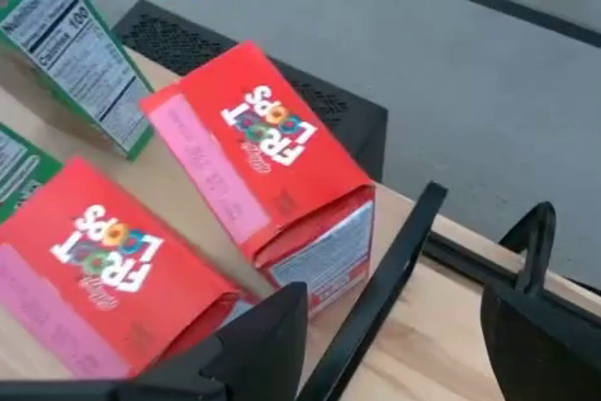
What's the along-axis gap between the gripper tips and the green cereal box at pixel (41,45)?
9.9 centimeters
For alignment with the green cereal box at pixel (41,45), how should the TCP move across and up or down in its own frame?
left by 15.0 centimeters, then up by 7.0 centimeters
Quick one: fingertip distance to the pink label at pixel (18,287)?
9.7 centimeters
